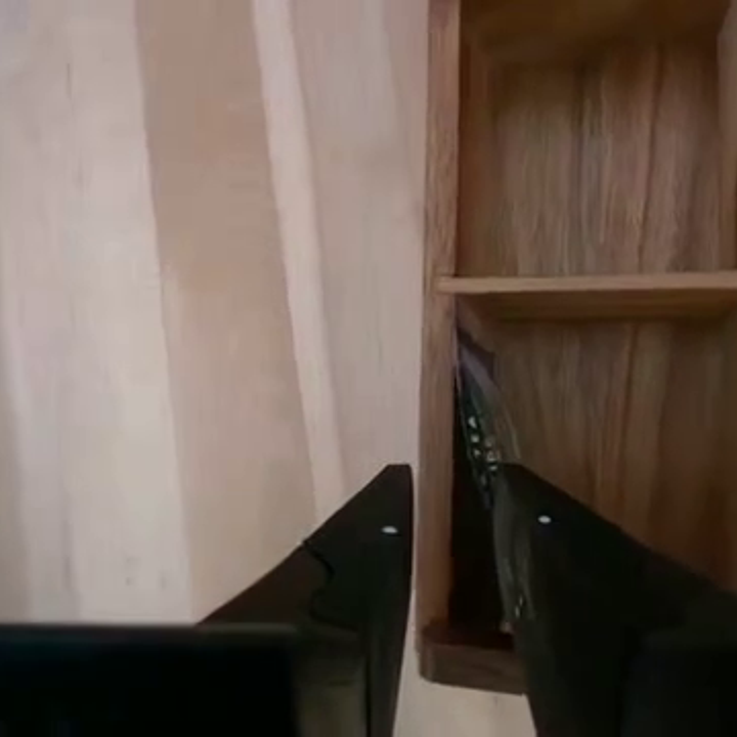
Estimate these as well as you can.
Are the gripper fingertips closer than 6.5 inches to the wooden tray at (607,369)?
(A) Yes
(B) No

(A) Yes

